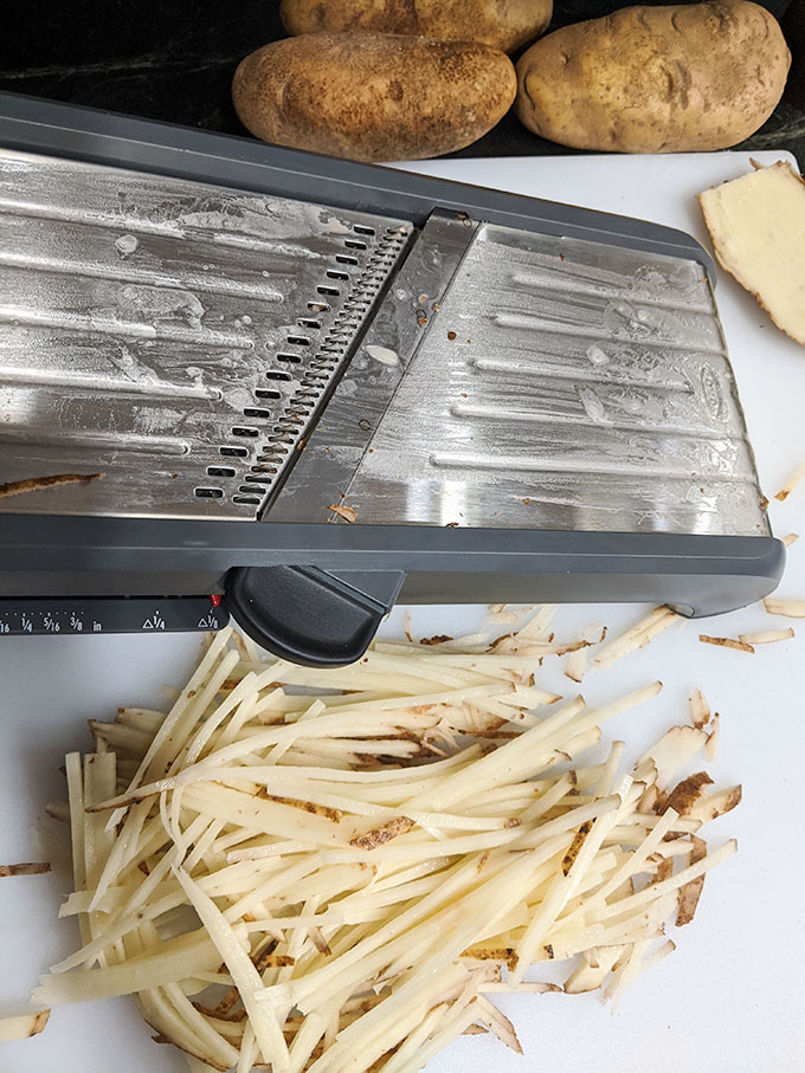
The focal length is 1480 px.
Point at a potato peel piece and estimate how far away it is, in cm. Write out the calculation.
Position in the image: (674, 750)
Edge pixels: (638, 766), (702, 730)
Size in the image = sqrt((702 - 638)**2 + (766 - 730)**2) = 73 px
Real size ~ 2.8 cm
Depth = focal length * real size / size in the image = 1480 * 2.8 / 73 = 56.8 cm
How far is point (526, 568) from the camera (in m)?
0.49
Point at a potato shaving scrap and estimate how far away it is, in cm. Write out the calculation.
Position in the image: (636, 637)
Edge pixels: (593, 665), (675, 612)
Size in the image = sqrt((675 - 593)**2 + (665 - 612)**2) = 98 px
Real size ~ 3.8 cm
Depth = focal length * real size / size in the image = 1480 * 3.8 / 98 = 57.4 cm
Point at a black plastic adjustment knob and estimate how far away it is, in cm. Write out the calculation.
Position in the image: (310, 611)
Edge pixels: (227, 603), (381, 618)
Size in the image = sqrt((381 - 227)**2 + (618 - 603)**2) = 155 px
Real size ~ 4.9 cm
Depth = focal length * real size / size in the image = 1480 * 4.9 / 155 = 46.8 cm
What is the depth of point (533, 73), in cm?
62.3
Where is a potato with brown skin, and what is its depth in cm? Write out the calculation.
Position in the image: (372, 95)
Edge pixels: (232, 95), (514, 95)
Size in the image = 514 - 232 = 282 px
Real size ~ 11.2 cm
Depth = focal length * real size / size in the image = 1480 * 11.2 / 282 = 58.8 cm
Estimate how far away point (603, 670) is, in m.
0.57
